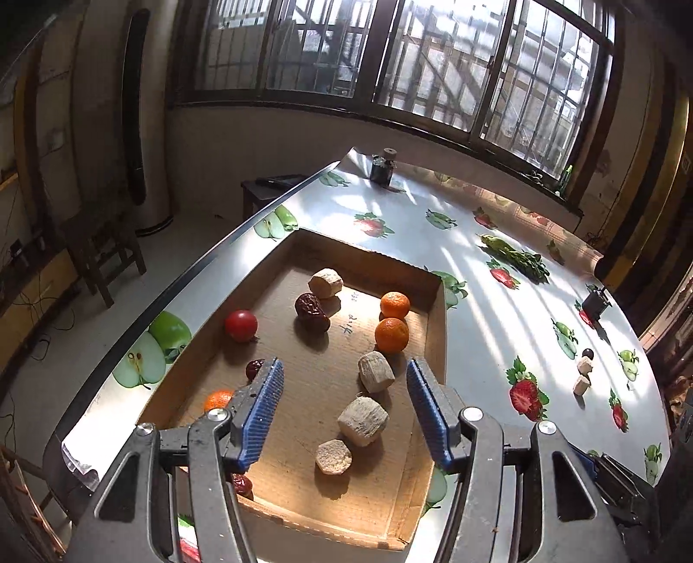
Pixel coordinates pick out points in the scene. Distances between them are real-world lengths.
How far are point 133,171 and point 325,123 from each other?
122.1cm

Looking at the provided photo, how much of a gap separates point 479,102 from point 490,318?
1307 mm

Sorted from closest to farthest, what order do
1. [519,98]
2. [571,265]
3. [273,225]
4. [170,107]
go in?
[273,225]
[571,265]
[519,98]
[170,107]

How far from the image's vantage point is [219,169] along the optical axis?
1.437 m

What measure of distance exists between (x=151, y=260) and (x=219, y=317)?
4.978 feet

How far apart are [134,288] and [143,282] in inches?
2.44

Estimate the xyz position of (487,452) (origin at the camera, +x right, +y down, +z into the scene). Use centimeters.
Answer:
(4.0, 4.5, 5.7)

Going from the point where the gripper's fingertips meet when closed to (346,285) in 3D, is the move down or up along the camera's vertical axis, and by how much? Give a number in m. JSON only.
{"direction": "up", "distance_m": 0.043}

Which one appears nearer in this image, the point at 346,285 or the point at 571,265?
the point at 346,285

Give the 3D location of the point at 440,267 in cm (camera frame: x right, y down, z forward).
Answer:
(15.2, -3.9, 40.8)

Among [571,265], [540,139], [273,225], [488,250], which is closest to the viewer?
[273,225]

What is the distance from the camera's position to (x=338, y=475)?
16.8 centimetres

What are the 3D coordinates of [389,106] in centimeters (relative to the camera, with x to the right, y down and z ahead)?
(23.0, -98.0, 115.1)

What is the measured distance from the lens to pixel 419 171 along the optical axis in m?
0.671

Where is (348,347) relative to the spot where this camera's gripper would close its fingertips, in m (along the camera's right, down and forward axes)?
(0.003, 0.020, 0.130)

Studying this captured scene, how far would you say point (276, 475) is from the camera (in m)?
0.160

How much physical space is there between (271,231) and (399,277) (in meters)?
0.189

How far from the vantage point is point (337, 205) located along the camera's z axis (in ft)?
1.642

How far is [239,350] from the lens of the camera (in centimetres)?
23.3

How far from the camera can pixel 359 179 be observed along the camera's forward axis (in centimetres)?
64.3

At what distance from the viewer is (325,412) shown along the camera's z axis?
0.678 ft

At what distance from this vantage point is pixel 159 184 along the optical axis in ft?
4.499

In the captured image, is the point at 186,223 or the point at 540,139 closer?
the point at 540,139

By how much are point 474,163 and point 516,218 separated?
0.643 meters

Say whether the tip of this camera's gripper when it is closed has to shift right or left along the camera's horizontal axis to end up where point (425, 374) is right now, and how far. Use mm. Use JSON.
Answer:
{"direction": "right", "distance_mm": 32}

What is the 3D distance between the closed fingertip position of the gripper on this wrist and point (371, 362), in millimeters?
99

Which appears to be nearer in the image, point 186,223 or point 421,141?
point 421,141
